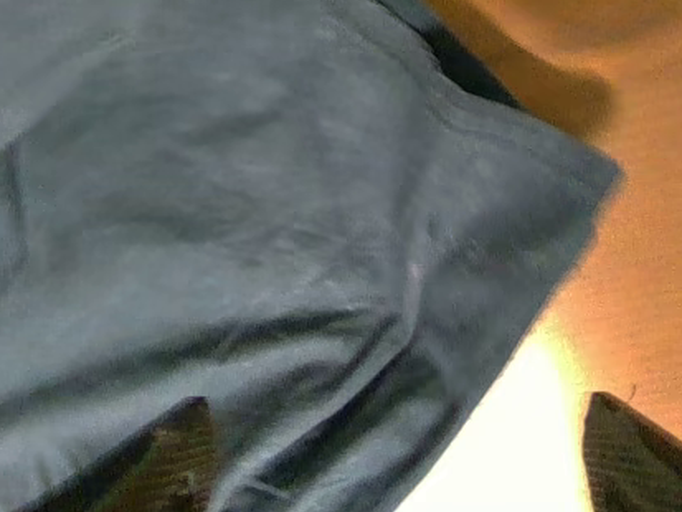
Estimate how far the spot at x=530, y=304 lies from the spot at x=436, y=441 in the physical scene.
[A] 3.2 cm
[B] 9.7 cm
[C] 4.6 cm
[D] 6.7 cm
[D]
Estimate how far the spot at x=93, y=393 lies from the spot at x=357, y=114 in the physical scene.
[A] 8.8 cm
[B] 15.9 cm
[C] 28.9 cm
[B]
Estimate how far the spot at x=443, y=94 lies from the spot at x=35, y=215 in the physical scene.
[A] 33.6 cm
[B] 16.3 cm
[B]
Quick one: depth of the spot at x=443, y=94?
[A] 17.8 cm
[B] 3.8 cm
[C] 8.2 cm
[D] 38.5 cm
[A]
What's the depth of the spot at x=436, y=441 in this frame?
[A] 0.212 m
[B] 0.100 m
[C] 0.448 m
[A]
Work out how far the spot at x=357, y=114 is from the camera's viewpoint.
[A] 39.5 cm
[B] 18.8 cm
[B]
